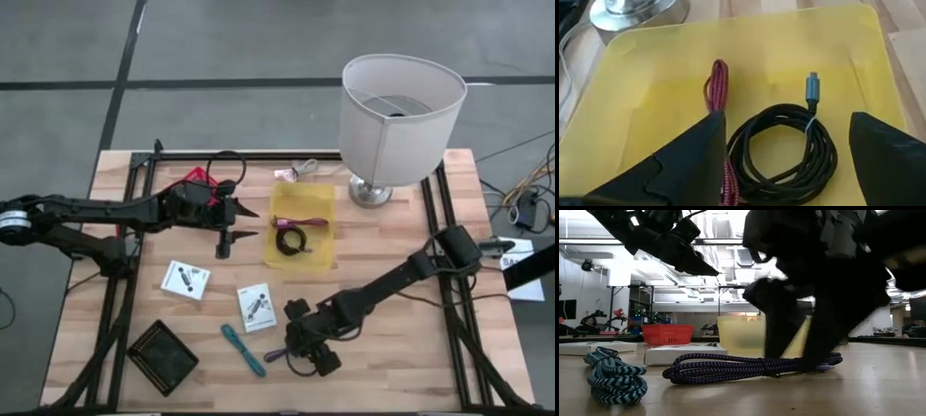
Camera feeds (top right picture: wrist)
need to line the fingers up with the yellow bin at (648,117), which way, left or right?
Left.

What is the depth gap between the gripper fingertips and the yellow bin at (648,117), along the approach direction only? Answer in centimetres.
23.9cm.

